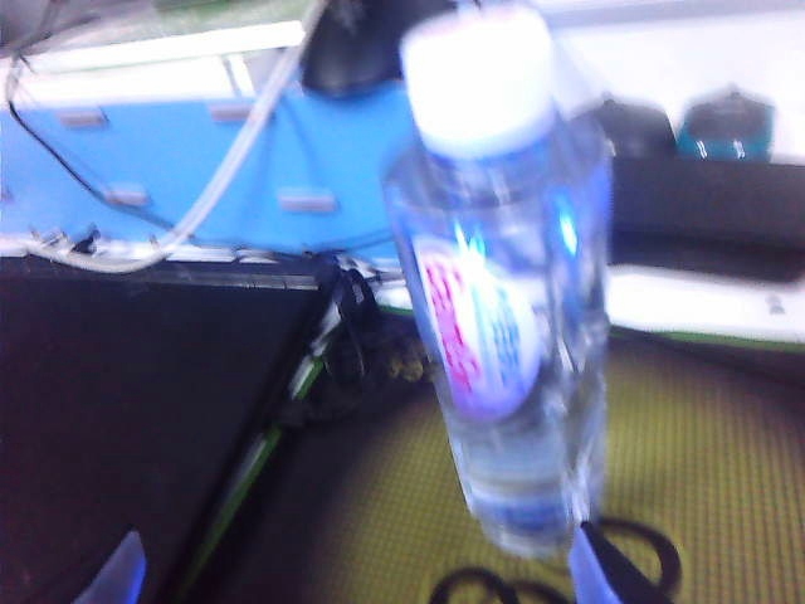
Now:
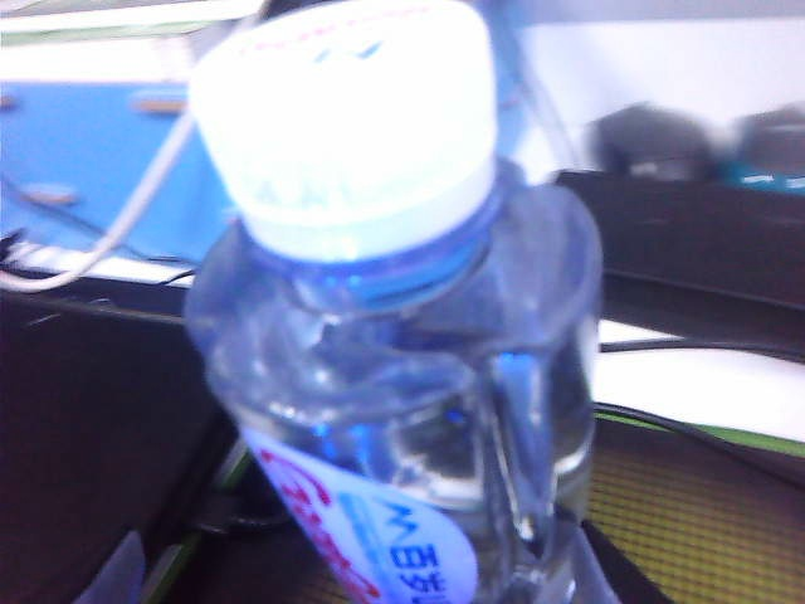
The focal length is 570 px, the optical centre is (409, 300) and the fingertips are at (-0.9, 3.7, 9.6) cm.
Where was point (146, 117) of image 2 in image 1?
[216, 126]
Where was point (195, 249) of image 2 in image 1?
[258, 234]
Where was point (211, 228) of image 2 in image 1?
[271, 215]
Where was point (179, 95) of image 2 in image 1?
[245, 106]
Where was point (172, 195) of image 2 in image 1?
[239, 188]
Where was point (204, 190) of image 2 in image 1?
[266, 182]
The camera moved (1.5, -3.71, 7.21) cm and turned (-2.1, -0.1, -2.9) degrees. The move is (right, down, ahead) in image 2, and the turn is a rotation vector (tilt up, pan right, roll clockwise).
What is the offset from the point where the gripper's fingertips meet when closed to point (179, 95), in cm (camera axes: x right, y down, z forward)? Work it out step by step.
Match in image 1: (245, 106)
Lens distortion: small
Without the rotation = (245, 106) rotated by (2.1, 0.1, 2.9) degrees = (255, 74)
Disparity in x = 255 − 179 = 76 px
Pixels from centre = 255 − 409 = -154 px
Depth = (focal length × move right − pixels from centre × move ahead) ÷ disparity = (570 × 1.5 − (-154) × 7.21) ÷ 76 = (855 − (-1110.34)) ÷ 76 = 1965.34 ÷ 76 = 25.9 cm
Right of the camera = (x − centre x) × depth ÷ focal length = (179 − 409) × 25.9 ÷ 570 = -10.5 cm
Down from the camera = (y − centre y) × depth ÷ focal length = (95 − 300) × 25.9 ÷ 570 = -9.3 cm
From the fingertips = (right, down, depth) − fingertips = (-10.5, -9.3, 25.9) − (-0.9, 3.7, 9.6) = (-9.6, -13.0, 16.3) cm
If I closed now, would that point be between the fingertips? no
